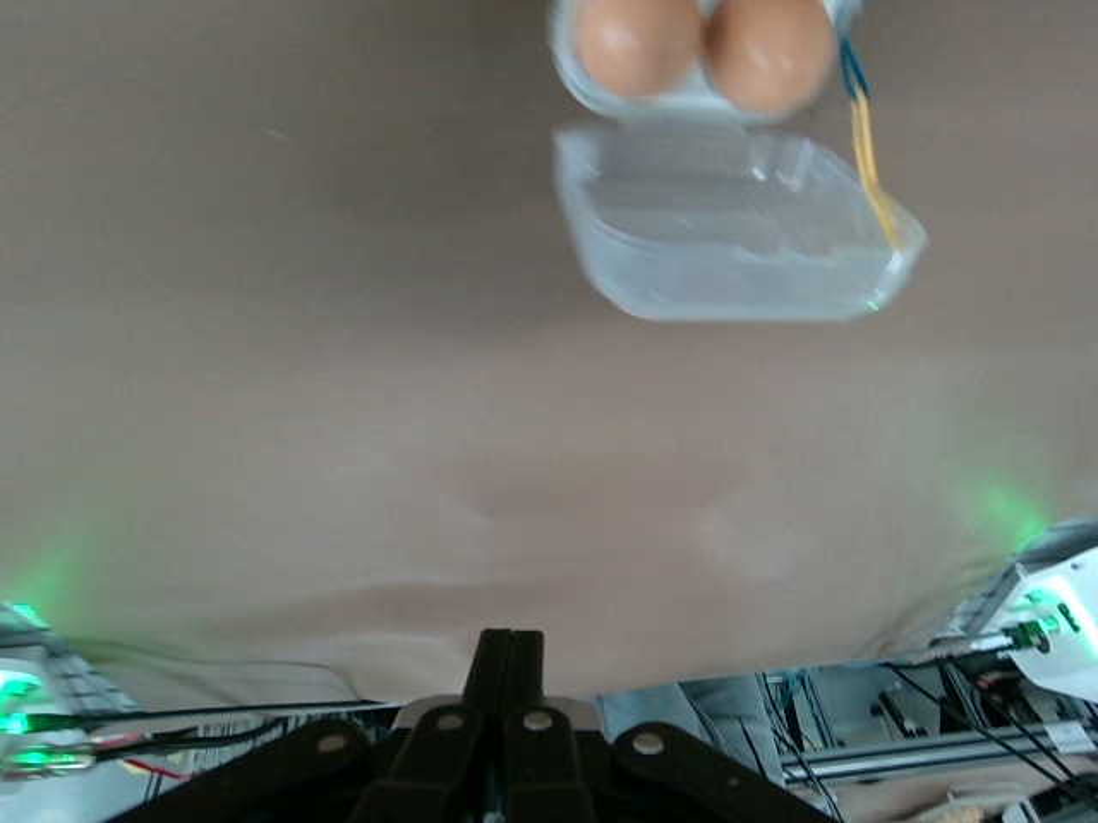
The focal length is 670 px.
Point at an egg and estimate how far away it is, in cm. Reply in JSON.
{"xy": [639, 47], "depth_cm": 21.4}
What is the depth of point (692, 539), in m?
0.538
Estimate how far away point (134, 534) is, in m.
0.434
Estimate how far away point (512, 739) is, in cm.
11.3
